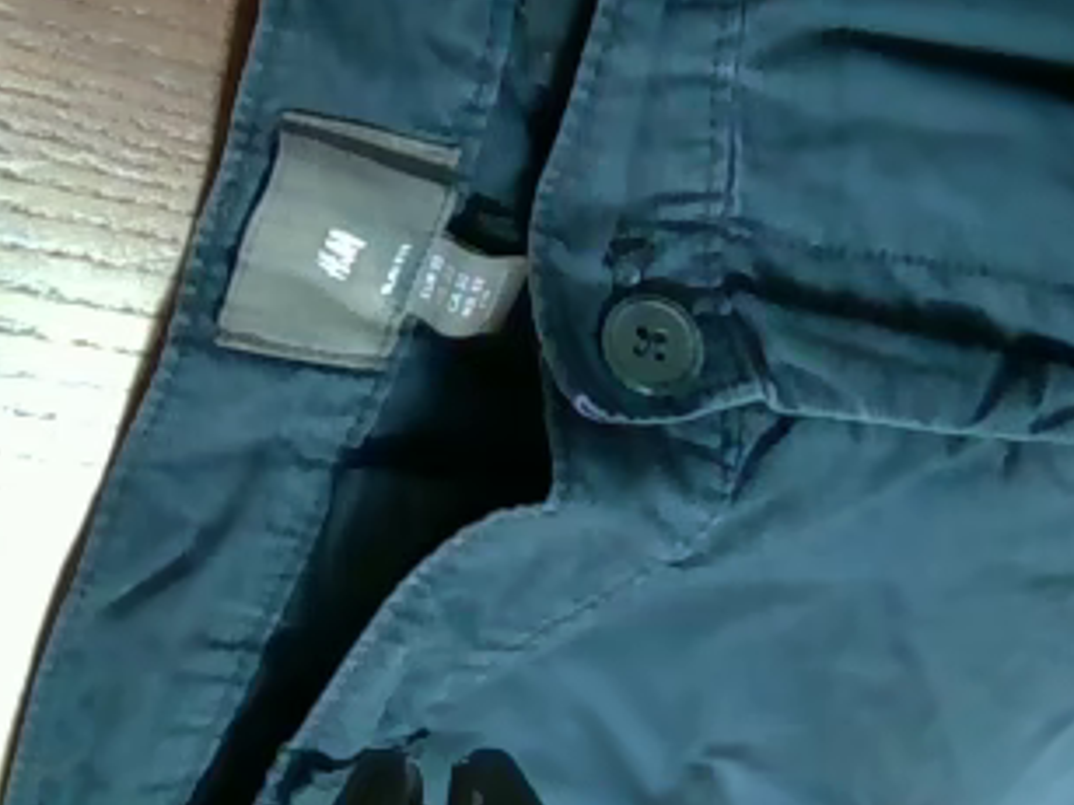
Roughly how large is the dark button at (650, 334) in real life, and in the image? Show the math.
True span ≈ 1.6 cm
Opposite edges: (650, 295), (650, 393)
Span in pixels = 393 − 295 = 98 px
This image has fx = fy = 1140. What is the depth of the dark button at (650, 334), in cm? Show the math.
Distance = focal length × true span ÷ span in pixels = 1140 × 1.6 ÷ 98 = 18.6 cm
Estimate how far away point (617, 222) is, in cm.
18.5
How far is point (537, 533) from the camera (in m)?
0.185
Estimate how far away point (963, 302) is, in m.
0.213
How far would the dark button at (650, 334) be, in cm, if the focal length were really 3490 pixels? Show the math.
Distance = focal length × true span ÷ span in pixels = 3490 × 1.6 ÷ 98 = 57.0 cm
